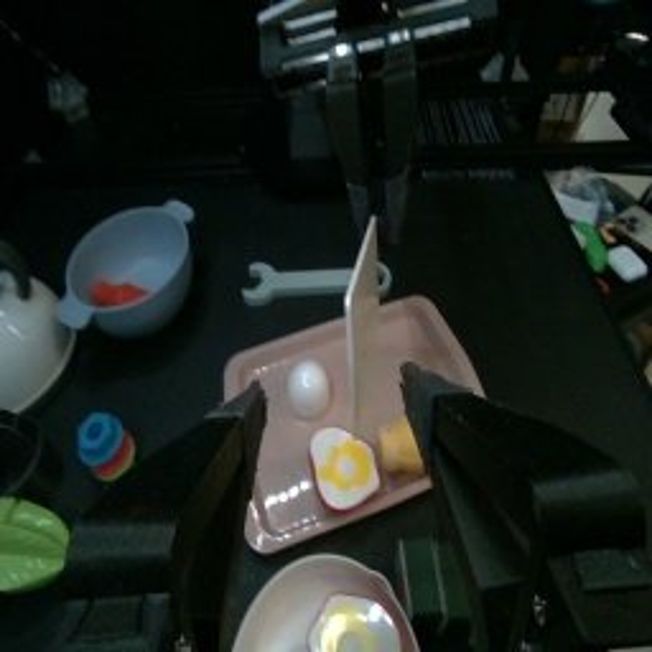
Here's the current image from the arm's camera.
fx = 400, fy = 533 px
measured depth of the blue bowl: 44.2 cm
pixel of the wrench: 301,281
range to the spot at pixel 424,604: 25.1 cm
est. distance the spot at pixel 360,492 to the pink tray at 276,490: 7.4 cm
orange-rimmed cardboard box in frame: NO
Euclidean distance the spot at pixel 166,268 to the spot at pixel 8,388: 17.0 cm
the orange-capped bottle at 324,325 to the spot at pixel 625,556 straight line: not visible
